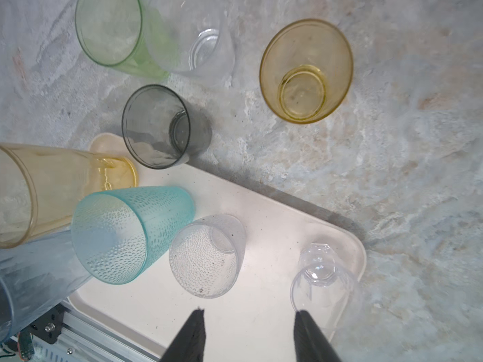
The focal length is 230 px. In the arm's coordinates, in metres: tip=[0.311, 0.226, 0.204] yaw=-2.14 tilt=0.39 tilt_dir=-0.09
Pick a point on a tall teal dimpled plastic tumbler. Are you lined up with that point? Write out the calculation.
Tall teal dimpled plastic tumbler: at (128, 223)
Where the gripper would land: (284, 217)
Error right in the picture ≈ -0.127 m
Error up in the picture ≈ 0.014 m, after correcting for the viewing angle (in raw pixels, the point is below the landing spot)
Picture right, in the arm's axes = (cos(yaw), sin(yaw)) = (cos(-2.14), sin(-2.14)) = (-0.539, -0.842)
Picture up, in the arm's axes = (-sin(yaw), cos(yaw)) = (0.842, -0.539)
Move = error right * picture right + error up * picture up = -0.127 * (-0.539, -0.842) + 0.014 * (0.842, -0.539) = (0.080, 0.099) m
Goal = tip + move = (0.311, 0.226) + (0.080, 0.099) = (0.391, 0.325) m
Distance to move = sqrt(0.080^2 + 0.099^2) = 0.127 m
Lined up (within 0.02 m)? 0.127 >= 0.02, so no
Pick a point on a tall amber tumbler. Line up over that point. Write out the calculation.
Tall amber tumbler: at (21, 186)
Where the gripper would land: (284, 217)
Error right in the picture ≈ -0.204 m
Error up in the picture ≈ 0.044 m
Picture right, in the arm's axes = (cos(yaw), sin(yaw)) = (cos(-2.14), sin(-2.14)) = (-0.539, -0.842)
Picture up, in the arm's axes = (-sin(yaw), cos(yaw)) = (0.842, -0.539)
Move = error right * picture right + error up * picture up = -0.204 * (-0.539, -0.842) + 0.044 * (0.842, -0.539) = (0.147, 0.148) m
Goal = tip + move = (0.311, 0.226) + (0.147, 0.148) = (0.458, 0.374) m
Distance to move = sqrt(0.147^2 + 0.148^2) = 0.209 m
Already lined up (within 0.02 m)? 0.209 >= 0.02, so no
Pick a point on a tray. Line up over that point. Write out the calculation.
Tray: at (143, 309)
Where the gripper would land: (284, 217)
Error right in the picture ≈ -0.211 m
Error up in the picture ≈ -0.146 m
Picture right, in the arm's axes = (cos(yaw), sin(yaw)) = (cos(-2.14), sin(-2.14)) = (-0.539, -0.842)
Picture up, in the arm's axes = (-sin(yaw), cos(yaw)) = (0.842, -0.539)
Move = error right * picture right + error up * picture up = -0.211 * (-0.539, -0.842) + (-0.146) * (0.842, -0.539) = (-0.009, 0.256) m
Goal = tip + move = (0.311, 0.226) + (-0.009, 0.256) = (0.302, 0.482) m
Distance to move = sqrt((-0.009)^2 + 0.256^2) = 0.256 m
Already lined up (within 0.02 m)? 0.256 >= 0.02, so no
